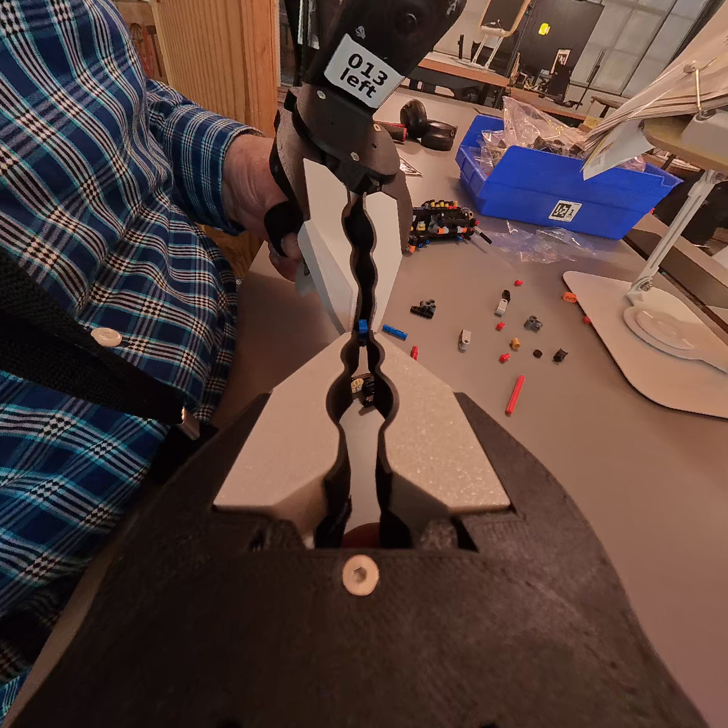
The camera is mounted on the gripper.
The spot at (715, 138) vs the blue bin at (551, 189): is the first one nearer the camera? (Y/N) Y.
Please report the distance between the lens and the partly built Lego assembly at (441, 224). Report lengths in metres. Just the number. 0.407
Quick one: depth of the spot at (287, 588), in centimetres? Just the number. 4.8
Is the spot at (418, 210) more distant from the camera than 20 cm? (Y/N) Y.
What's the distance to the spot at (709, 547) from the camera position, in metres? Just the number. 0.195
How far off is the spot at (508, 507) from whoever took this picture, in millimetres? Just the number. 64
